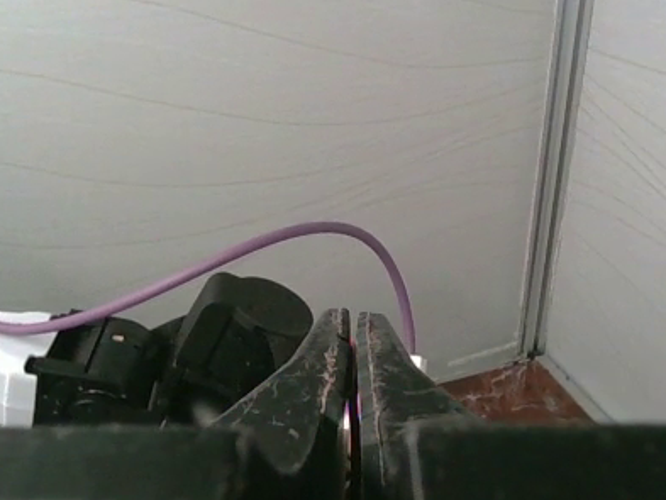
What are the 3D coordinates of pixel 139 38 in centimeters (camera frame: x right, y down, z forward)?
(-19.5, -21.5, 67.7)

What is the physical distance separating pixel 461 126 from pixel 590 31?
0.615 ft

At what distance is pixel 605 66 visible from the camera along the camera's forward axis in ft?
2.497

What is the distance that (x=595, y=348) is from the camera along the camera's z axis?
89.1cm

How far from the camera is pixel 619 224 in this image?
0.793m

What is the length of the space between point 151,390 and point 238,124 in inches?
15.54

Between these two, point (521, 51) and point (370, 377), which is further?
point (521, 51)

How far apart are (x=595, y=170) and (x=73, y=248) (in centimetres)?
63.0

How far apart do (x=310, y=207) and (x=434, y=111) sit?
0.193 metres

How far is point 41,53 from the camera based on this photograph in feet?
2.157

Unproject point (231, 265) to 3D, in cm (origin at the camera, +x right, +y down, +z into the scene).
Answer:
(-12.5, 1.9, 82.9)

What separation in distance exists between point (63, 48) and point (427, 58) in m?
0.397

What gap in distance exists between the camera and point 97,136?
710 millimetres

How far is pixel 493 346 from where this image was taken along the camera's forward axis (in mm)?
1031

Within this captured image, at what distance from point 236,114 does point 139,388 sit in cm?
40.4

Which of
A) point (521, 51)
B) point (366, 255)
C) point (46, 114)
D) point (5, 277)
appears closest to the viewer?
point (46, 114)

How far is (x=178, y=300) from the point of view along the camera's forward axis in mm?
823

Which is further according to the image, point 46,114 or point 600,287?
point 600,287

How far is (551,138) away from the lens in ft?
2.836

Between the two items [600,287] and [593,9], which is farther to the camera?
[600,287]

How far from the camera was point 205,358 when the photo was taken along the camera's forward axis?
16.04 inches

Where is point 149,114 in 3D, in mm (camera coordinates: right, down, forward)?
(-195, -145, 716)

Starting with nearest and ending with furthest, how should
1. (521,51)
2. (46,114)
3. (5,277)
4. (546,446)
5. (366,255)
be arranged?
(546,446) → (46,114) → (5,277) → (521,51) → (366,255)
